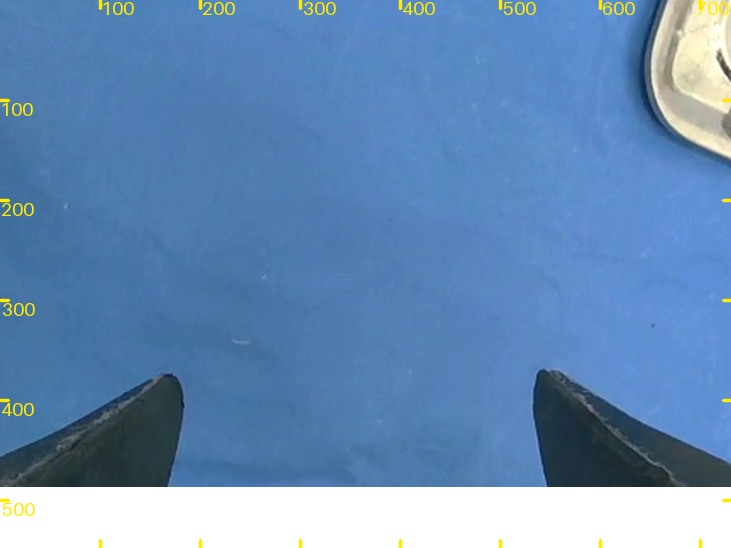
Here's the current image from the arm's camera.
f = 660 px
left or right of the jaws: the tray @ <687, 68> right
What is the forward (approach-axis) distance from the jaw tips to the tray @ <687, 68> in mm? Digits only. 181
